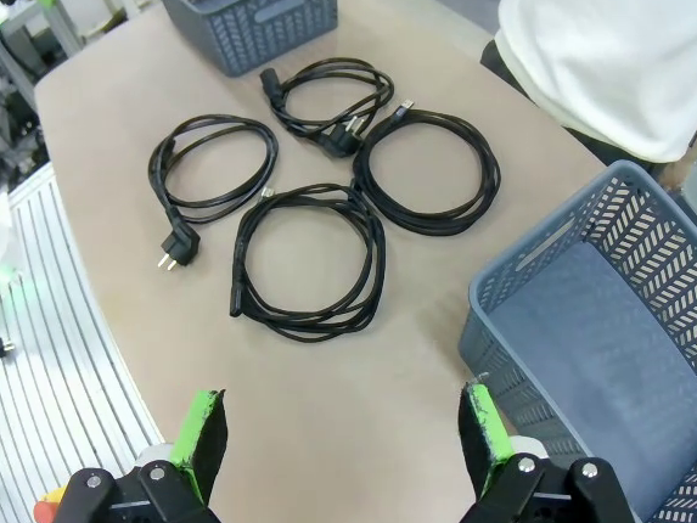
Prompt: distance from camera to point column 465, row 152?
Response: 0.506 m

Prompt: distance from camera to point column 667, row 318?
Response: 0.377 m

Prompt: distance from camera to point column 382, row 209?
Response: 0.469 m

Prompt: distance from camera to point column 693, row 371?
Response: 0.364 m

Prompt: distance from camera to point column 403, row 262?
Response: 0.449 m

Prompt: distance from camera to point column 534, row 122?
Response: 0.525 m

